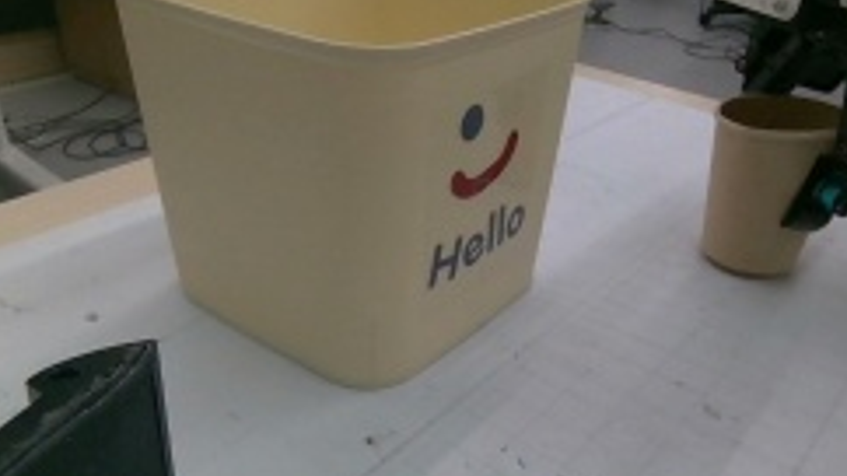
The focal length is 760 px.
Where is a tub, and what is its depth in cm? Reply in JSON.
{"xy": [362, 176], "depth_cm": 26.9}
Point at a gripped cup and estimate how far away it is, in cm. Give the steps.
Pixel: (761, 190)
Endpoints: (747, 274), (782, 95)
Apparent size = √((782 − 747)² + (274 − 95)²) = 182 px
Physical size ≈ 9.9 cm
Depth = focal length × physical size ÷ apparent size = 760 × 9.9 ÷ 182 = 41.3 cm
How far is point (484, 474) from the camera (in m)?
0.295
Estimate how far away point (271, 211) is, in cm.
30.0
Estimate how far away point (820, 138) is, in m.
0.376
